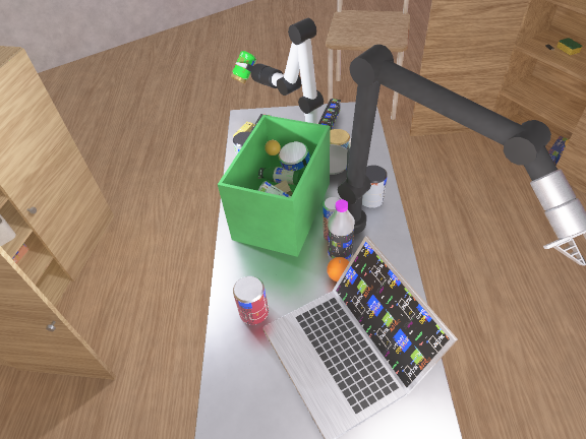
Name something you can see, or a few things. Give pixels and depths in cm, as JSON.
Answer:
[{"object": "jar", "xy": [241, 70], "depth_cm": 159.4}, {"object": "laptop", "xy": [359, 343], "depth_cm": 103.9}, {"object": "bottle", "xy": [281, 175], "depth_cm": 127.2}, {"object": "box", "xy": [331, 113], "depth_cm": 158.1}]

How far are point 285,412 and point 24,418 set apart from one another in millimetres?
1241

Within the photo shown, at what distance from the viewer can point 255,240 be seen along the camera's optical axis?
4.078ft

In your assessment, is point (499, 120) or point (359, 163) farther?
point (359, 163)

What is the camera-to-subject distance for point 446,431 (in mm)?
915

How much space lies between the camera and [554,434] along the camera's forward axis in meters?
1.515

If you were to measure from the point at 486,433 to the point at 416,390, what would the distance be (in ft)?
2.531

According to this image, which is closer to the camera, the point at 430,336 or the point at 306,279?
the point at 430,336

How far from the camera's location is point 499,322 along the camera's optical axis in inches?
70.80

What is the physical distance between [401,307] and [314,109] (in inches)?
27.92

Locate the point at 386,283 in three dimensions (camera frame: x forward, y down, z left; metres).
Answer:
(0.996, 0.141, -0.206)

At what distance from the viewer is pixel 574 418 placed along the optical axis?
154.5 centimetres

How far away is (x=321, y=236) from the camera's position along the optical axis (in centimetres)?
127.4

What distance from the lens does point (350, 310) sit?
1088mm

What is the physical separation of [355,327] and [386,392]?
16.4 cm

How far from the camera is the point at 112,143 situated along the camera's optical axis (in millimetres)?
2720

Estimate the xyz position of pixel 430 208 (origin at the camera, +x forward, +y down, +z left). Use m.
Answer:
(2.222, -0.052, -0.680)

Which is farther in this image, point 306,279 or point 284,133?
point 284,133
